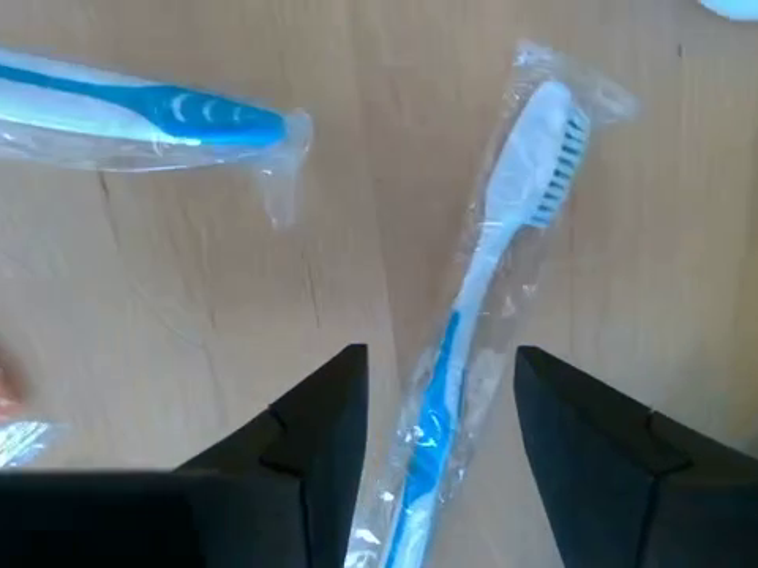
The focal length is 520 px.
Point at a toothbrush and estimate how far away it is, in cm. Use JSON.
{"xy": [539, 158], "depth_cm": 11.9}
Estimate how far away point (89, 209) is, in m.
0.113
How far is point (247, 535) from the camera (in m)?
0.042
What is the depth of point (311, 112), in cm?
11.1
